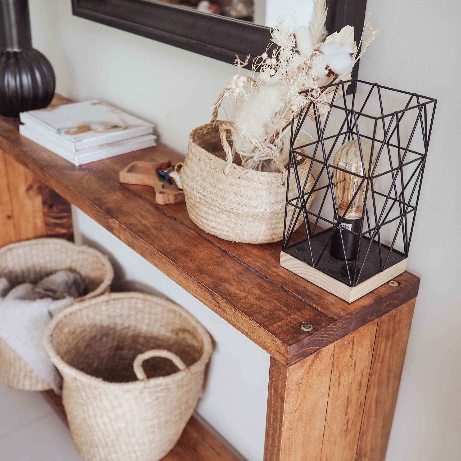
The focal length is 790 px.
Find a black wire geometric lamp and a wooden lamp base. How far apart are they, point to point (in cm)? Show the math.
Black wire geometric lamp: pixel (358, 188), depth: about 92.1 cm
Wooden lamp base: pixel (337, 284), depth: about 95.1 cm
Gap across the image: about 11.6 cm
Depth gap = 95.1 - 92.1 = 3.0 cm
Distance = sqrt(gap across the image^2 + depth gap^2) = sqrt(11.6^2 + 3.0^2) = 12.0 cm
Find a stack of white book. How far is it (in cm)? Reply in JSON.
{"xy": [86, 131], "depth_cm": 132.4}
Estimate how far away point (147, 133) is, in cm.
136.1
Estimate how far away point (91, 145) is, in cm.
131.1
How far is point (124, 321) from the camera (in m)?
1.443
